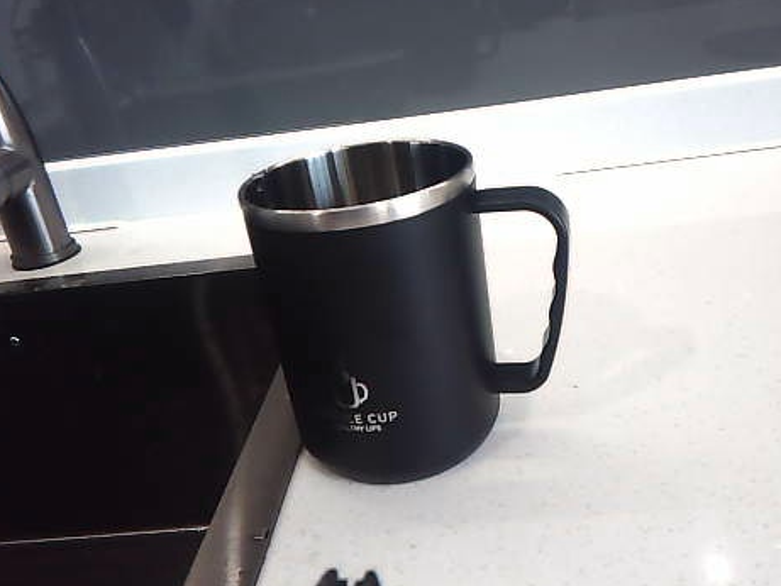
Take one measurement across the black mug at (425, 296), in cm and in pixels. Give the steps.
Real size ~ 12.6 cm
Edge pixels: (386, 143), (467, 455)
Size in pixels = sqrt((467 - 386)**2 + (455 - 143)**2) = 322 px
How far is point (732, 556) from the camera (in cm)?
23.6
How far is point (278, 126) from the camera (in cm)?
61.1
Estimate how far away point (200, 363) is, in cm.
51.3
